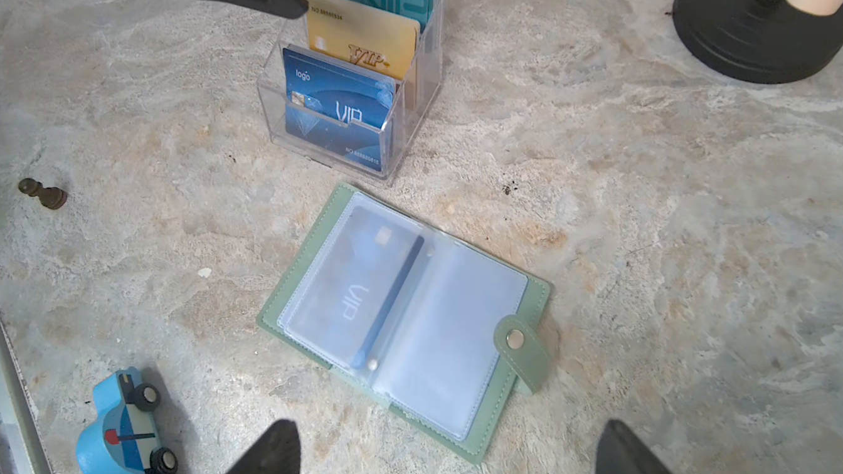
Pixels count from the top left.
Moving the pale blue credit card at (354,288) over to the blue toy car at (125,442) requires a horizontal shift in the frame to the left.
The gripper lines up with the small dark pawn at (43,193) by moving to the left.
